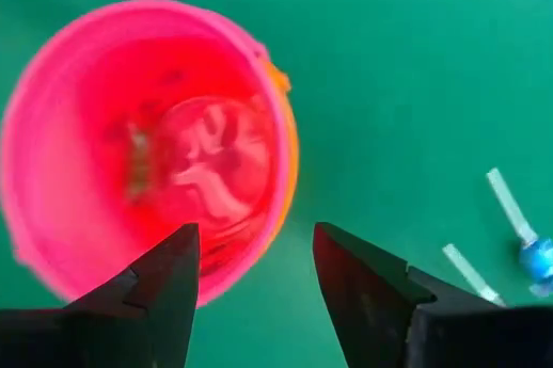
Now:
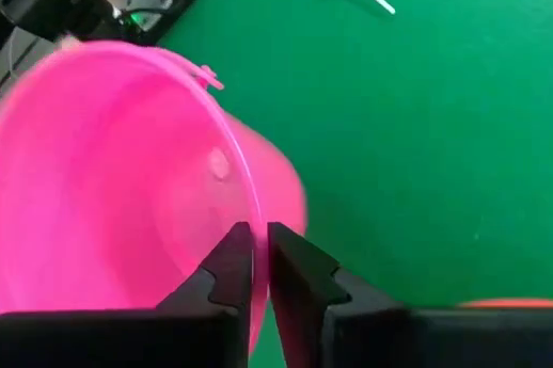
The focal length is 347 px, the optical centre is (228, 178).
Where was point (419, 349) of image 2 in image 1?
on the gripper
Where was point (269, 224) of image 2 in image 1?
on the gripper
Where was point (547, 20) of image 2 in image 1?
out of view
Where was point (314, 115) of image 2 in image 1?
out of view
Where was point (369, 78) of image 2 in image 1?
out of view
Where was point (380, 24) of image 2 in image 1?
out of view
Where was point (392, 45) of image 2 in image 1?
out of view
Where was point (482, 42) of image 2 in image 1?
out of view
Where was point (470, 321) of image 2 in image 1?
on the gripper
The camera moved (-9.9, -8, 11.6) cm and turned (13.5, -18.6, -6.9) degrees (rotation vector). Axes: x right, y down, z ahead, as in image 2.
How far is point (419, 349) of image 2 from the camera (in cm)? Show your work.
In image 1: it moves with the camera, so can't triangulate
Estimated depth ≈ 3.6 cm
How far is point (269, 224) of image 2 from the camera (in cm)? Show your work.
In image 1: it moves with the camera, so can't triangulate
Estimated depth ≈ 10.4 cm
